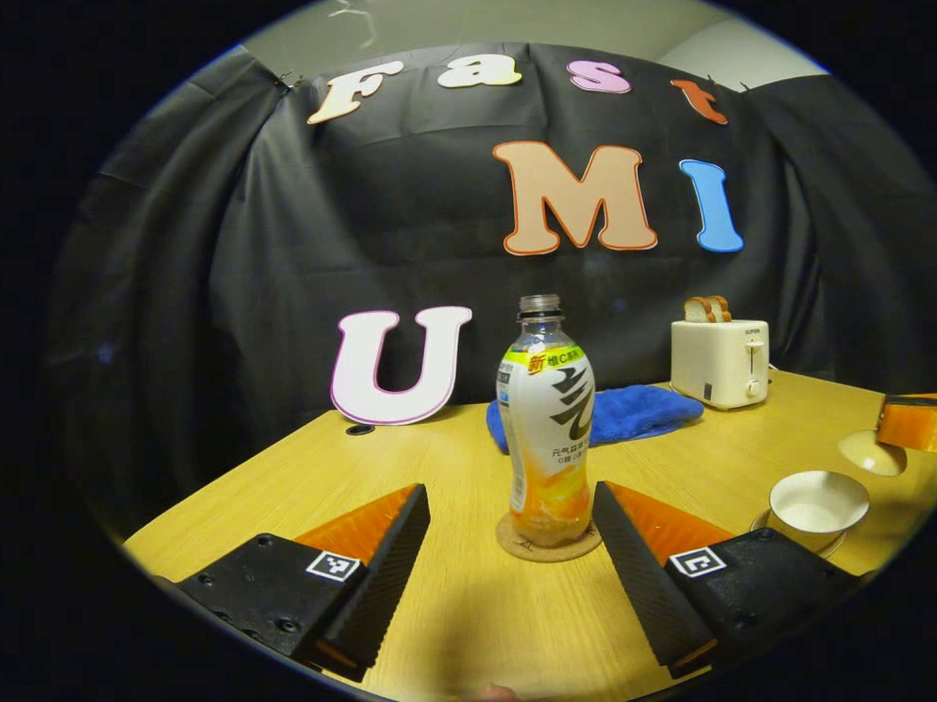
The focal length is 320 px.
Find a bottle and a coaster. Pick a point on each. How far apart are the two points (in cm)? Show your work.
Bottle: pixel (547, 424), depth ≈ 17.6 cm
Coaster: pixel (552, 553), depth ≈ 18.9 cm
Offset across the image ≈ 12.3 cm
Depth offset = 18.9 − 17.6 = 1.3 cm
Total distance = √(offset across the image² + depth offset²) = √(12.3² + 1.3²) = 12.4 cm
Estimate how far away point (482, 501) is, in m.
0.29
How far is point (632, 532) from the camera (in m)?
0.09
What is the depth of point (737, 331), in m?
0.41
